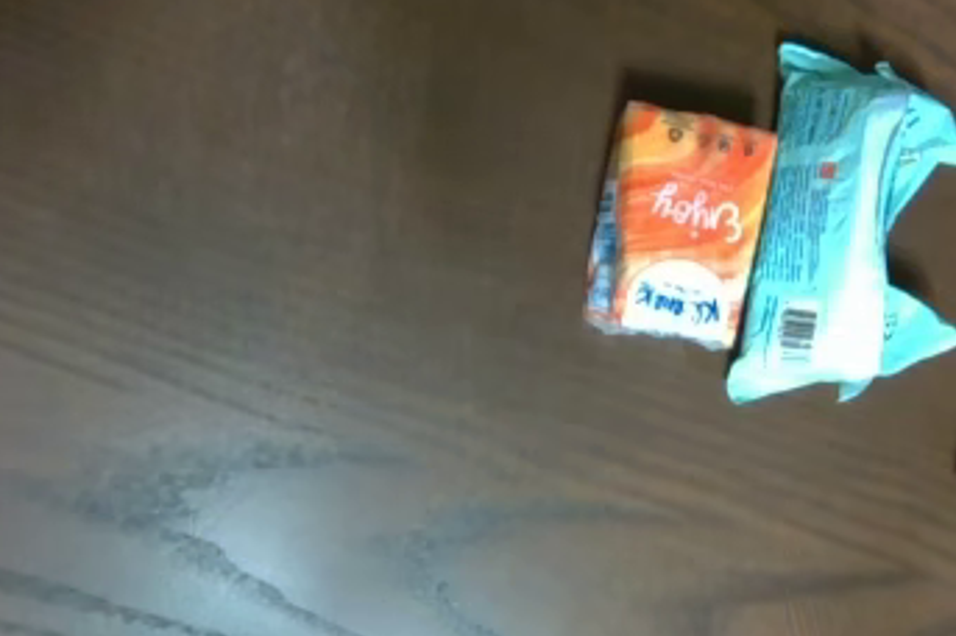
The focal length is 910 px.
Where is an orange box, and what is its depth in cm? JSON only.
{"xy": [684, 227], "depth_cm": 29.7}
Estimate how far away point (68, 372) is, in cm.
29.7
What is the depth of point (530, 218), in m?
0.321
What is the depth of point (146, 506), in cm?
30.9
